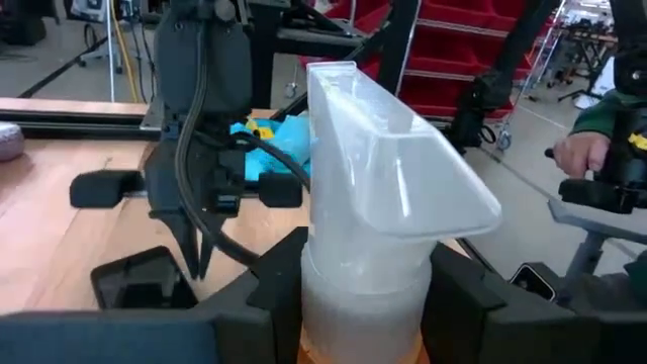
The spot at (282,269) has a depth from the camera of 0.075 metres.
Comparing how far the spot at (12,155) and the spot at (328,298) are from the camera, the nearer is the spot at (328,298).
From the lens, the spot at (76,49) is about 2.620 metres away.
